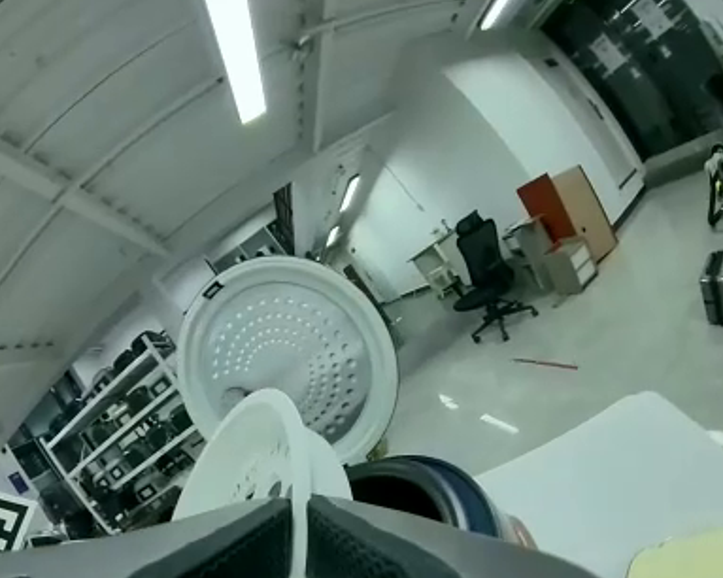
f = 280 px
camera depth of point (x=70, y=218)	59.2 inches
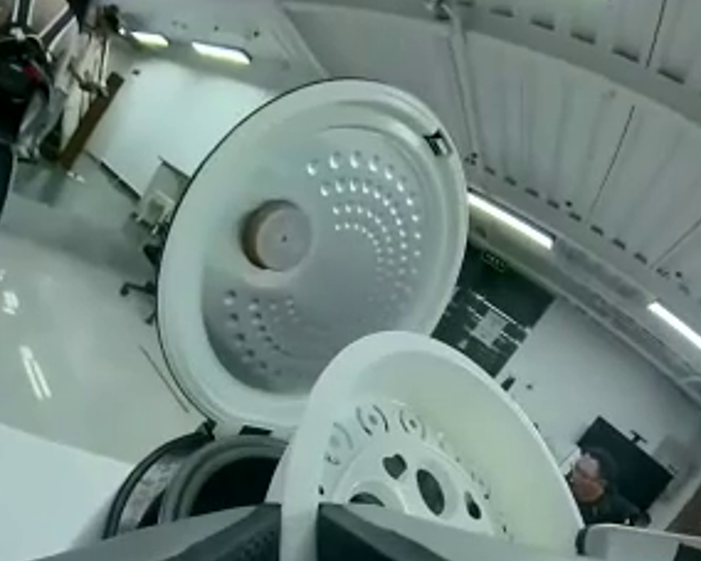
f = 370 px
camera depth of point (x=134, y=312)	93.7 inches
